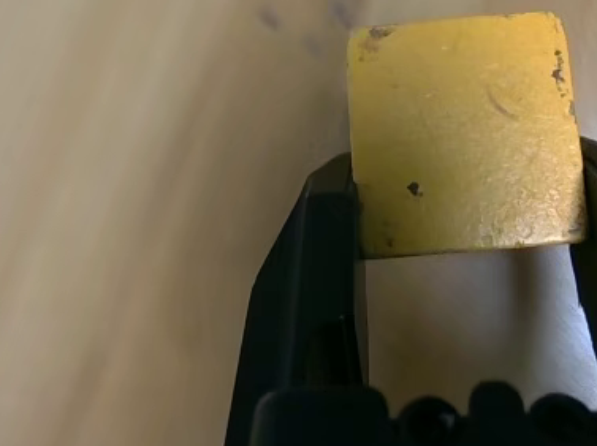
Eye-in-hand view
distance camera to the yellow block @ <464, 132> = 4.3 in
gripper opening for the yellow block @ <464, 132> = 1.5 in
